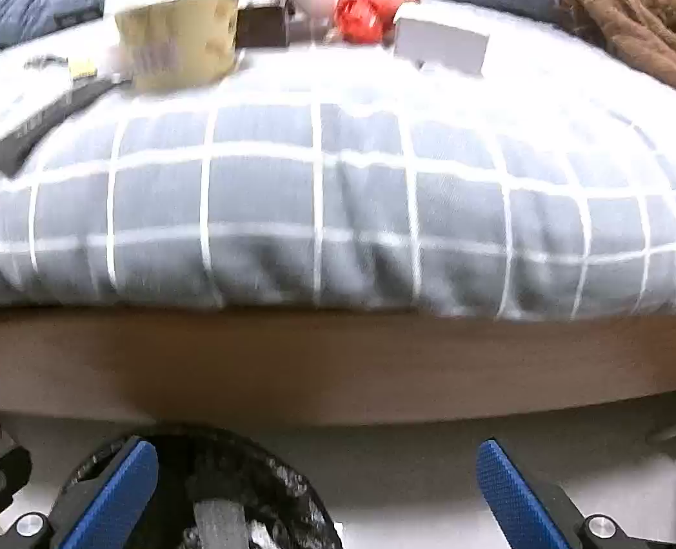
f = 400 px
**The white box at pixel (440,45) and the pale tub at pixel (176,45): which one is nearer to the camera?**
pale tub

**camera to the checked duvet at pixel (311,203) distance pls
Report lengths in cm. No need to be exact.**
17

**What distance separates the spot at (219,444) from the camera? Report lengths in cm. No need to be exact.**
33

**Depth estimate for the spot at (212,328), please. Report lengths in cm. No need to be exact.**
23

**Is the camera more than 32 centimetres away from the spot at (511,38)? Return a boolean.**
true

